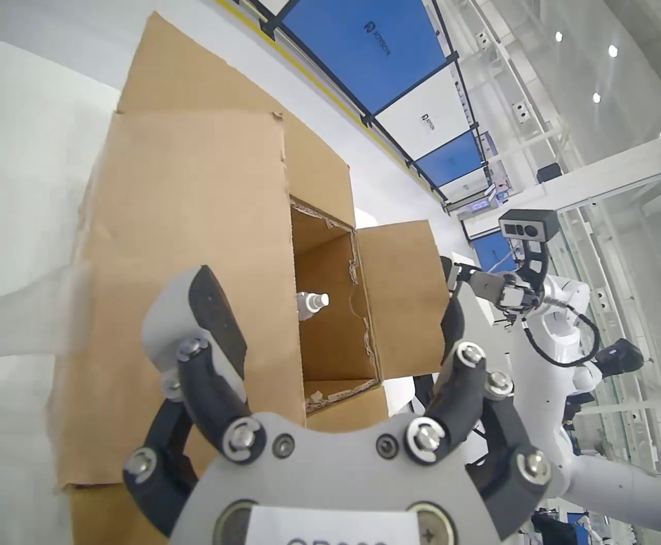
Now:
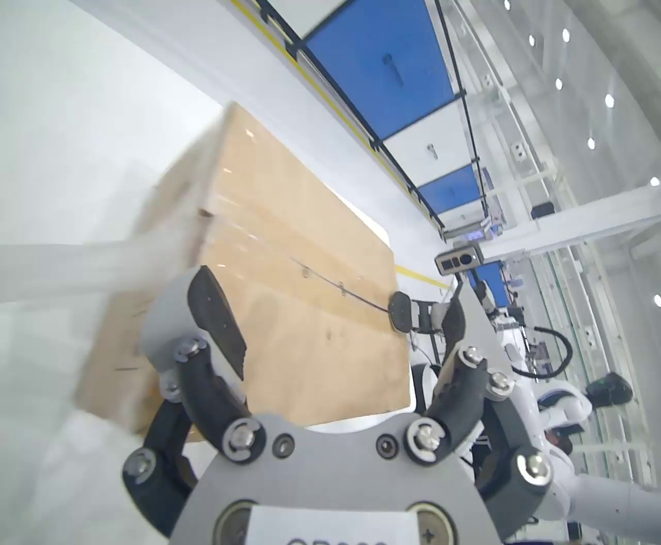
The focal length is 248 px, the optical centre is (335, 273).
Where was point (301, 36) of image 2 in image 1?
[275, 12]
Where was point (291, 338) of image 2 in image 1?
hidden
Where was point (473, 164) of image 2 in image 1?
[472, 130]
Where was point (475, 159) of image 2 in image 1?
[474, 125]
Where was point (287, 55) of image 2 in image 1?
[263, 35]
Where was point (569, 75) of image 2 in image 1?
[568, 25]
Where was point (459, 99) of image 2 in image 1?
[452, 63]
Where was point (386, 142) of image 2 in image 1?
[378, 117]
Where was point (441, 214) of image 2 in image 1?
[443, 187]
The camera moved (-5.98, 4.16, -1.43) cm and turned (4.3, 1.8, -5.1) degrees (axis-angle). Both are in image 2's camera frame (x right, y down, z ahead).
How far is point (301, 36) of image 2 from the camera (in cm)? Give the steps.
Match in image 1: (275, 12)
Lens distortion: too large to triangulate
Depth: about 186.7 cm
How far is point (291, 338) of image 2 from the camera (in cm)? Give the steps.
Match in image 1: hidden, so can't triangulate
Depth: about 18.2 cm
